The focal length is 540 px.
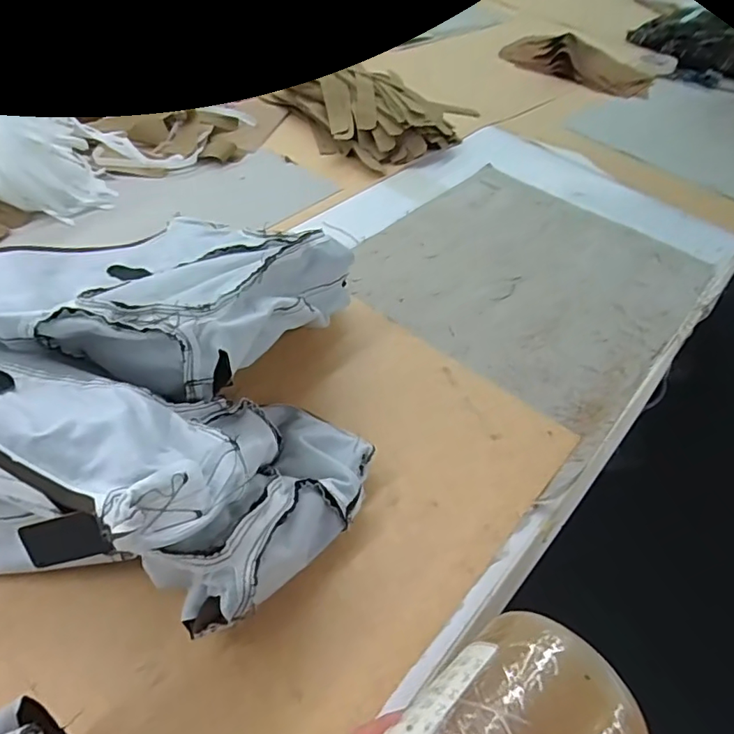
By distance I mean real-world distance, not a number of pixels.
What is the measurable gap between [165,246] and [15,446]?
0.305m

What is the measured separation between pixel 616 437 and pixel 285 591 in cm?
33.5

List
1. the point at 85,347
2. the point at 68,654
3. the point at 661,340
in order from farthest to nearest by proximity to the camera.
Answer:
the point at 661,340, the point at 85,347, the point at 68,654

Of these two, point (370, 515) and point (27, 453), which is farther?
point (370, 515)

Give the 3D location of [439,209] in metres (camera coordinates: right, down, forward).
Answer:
(0.101, -0.217, 0.752)

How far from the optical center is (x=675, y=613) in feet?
4.614

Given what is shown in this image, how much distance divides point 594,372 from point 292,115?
25.93 inches

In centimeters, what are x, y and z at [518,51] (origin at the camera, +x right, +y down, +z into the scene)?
(34.8, -72.8, 125.5)

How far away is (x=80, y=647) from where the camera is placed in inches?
13.89

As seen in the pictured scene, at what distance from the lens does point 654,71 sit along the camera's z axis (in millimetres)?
1322

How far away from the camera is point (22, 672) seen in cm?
34.1

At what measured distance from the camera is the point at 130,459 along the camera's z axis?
0.297 meters

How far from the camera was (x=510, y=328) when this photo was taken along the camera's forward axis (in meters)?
0.604

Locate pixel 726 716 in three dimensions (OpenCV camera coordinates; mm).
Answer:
(894, 868, 1353)

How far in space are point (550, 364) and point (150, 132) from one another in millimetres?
654

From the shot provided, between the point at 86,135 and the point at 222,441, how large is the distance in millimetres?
644

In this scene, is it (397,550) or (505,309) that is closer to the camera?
(397,550)

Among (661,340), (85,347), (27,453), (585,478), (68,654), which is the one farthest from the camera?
(661,340)

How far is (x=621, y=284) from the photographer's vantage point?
2.143 feet

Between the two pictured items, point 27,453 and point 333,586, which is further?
point 333,586

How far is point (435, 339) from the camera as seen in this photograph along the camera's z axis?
587 millimetres

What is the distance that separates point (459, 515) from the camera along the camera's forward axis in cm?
43.8

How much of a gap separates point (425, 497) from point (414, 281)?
0.963 ft
